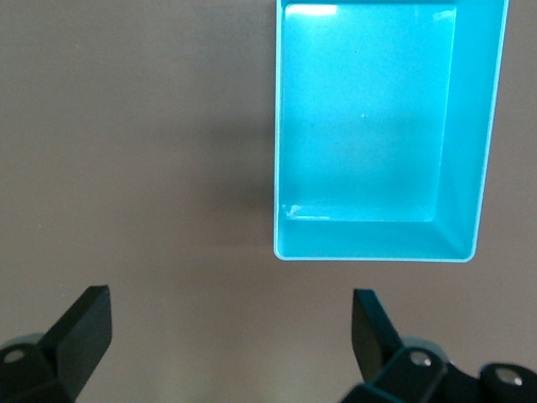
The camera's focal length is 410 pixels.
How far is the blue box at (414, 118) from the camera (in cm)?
48.6
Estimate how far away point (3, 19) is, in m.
0.536
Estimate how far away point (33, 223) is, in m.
0.601
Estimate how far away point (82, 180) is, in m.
0.584
